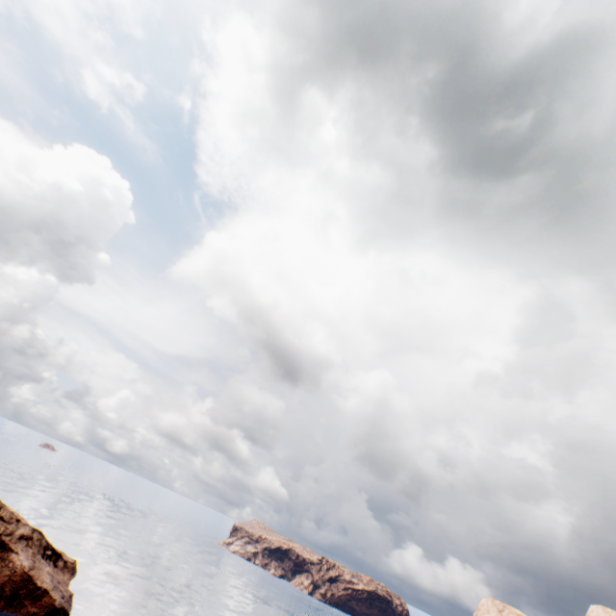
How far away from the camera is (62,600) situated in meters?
46.1

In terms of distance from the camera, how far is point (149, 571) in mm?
79625

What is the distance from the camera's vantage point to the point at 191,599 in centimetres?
7394

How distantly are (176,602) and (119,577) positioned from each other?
1360 centimetres

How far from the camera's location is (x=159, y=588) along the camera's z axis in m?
71.6

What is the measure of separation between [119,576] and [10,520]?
1338 inches

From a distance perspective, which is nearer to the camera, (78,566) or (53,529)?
(78,566)

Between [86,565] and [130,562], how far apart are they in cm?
1690

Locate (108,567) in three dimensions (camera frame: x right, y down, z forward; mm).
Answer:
(-45593, 59216, 70312)

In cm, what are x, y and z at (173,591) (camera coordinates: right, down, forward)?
(-3220, 6799, 7388)

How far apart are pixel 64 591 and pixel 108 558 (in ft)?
102

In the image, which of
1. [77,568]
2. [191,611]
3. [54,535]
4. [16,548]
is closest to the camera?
[16,548]

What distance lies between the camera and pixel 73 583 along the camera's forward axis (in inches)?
2216

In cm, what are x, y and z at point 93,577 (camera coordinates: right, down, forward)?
(-4346, 5459, 6250)

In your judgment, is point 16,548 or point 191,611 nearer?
point 16,548

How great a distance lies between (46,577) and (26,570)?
368cm

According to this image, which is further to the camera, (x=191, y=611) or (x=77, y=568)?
(x=191, y=611)

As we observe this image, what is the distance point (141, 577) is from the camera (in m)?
73.6

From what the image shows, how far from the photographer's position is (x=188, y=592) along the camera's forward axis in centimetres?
7738

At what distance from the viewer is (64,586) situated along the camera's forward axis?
167ft

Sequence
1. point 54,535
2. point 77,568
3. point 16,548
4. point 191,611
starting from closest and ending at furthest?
point 16,548
point 77,568
point 191,611
point 54,535

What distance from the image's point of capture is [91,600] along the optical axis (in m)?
53.8

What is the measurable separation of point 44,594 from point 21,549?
7421mm
